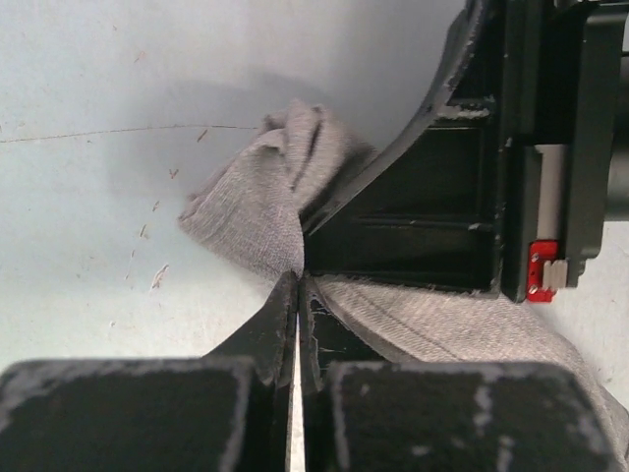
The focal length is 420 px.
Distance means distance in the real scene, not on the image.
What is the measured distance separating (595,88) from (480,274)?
6.2cm

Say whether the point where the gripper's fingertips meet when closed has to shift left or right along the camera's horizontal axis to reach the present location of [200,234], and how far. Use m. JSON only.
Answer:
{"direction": "left", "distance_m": 0.041}

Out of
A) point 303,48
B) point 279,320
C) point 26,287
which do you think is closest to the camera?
point 279,320

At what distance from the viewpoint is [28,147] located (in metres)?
0.157

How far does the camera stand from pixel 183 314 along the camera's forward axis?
180 millimetres

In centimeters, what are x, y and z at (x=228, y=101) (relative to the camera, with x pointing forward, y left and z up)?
(17.6, 3.6, 5.6)

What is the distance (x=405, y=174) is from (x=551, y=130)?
4.5 cm

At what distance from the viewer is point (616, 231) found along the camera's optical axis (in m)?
0.244

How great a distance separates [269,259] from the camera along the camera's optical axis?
15.8 cm

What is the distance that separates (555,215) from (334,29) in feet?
0.398

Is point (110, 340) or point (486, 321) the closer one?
point (110, 340)

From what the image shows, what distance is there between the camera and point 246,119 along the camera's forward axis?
17.9 centimetres

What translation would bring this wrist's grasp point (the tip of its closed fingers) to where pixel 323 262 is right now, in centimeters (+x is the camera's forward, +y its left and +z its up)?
(0.9, -0.8, 0.9)

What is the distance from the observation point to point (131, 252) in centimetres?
17.1

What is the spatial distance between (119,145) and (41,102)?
0.031m

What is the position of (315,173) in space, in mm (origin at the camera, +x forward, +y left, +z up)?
(165, 0, 24)

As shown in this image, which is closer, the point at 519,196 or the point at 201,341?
the point at 519,196

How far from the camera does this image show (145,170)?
17.0 centimetres

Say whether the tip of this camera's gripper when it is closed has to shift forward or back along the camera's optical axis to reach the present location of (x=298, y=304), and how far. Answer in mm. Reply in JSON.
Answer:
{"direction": "back", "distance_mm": 33}

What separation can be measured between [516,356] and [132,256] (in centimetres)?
19.7

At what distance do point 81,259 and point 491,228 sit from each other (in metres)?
0.153

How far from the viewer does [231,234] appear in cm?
16.1

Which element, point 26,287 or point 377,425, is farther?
point 26,287

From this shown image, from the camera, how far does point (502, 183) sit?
0.425ft

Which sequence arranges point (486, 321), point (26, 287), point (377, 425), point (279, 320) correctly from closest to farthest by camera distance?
point (377, 425), point (279, 320), point (26, 287), point (486, 321)

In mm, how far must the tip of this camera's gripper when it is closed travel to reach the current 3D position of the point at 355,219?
31

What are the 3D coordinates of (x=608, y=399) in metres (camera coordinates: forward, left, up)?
(0.252, -0.175, -0.097)
